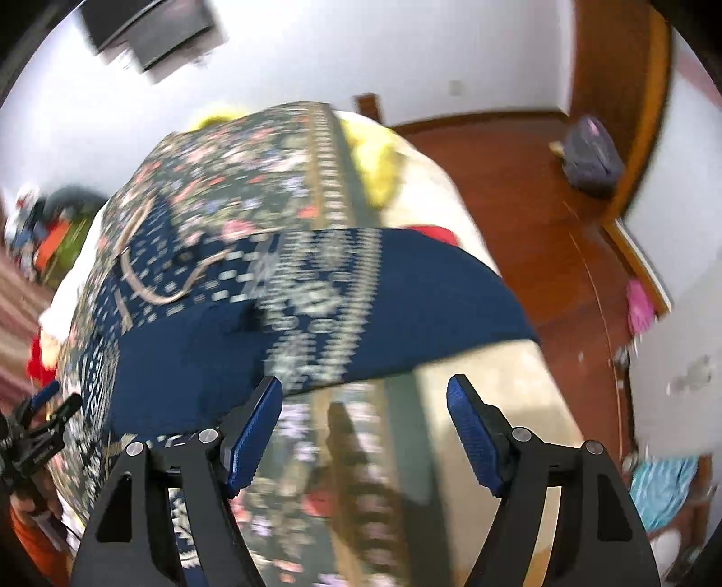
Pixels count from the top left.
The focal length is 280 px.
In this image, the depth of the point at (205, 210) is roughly 33.6 centimetres.
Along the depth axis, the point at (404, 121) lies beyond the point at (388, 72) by 28.1 centimetres.
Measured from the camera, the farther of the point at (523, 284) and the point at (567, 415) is the point at (523, 284).
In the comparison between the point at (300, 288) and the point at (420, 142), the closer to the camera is the point at (300, 288).
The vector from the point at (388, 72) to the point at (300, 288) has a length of 141.8 centimetres.
